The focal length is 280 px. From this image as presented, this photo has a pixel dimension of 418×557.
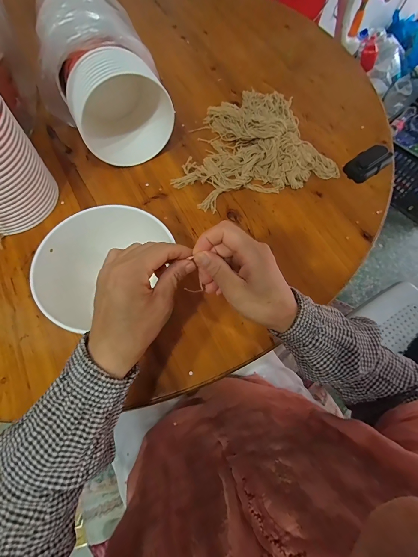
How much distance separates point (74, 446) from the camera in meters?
0.213

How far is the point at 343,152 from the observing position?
1.954 ft

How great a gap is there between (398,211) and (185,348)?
1584mm

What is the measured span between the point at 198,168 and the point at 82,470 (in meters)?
0.489

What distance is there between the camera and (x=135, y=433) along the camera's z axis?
53.9 cm

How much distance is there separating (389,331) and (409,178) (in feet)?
3.193

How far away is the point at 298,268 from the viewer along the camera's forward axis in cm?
48.1

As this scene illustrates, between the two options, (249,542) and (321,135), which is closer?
(249,542)

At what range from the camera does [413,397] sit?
0.312 meters

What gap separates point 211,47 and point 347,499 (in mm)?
953

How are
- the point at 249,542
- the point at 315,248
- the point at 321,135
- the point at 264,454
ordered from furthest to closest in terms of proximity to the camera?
the point at 321,135
the point at 315,248
the point at 264,454
the point at 249,542

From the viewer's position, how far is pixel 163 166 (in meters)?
0.552

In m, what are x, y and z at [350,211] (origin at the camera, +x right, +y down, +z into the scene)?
(0.270, -0.129, 0.525)

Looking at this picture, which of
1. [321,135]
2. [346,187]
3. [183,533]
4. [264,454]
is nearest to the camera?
[183,533]

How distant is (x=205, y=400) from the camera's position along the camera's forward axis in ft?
1.801

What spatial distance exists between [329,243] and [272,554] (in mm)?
427

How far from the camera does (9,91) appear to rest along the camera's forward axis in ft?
1.712

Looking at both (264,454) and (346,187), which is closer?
(264,454)

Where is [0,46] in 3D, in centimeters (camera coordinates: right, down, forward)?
(-35.9, -39.9, 47.4)

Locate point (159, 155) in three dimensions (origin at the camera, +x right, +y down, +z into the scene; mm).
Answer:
(-100, -252, 563)

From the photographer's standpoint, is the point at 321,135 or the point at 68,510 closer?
the point at 68,510

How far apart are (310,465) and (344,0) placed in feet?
5.542

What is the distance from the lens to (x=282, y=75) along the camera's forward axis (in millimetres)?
696
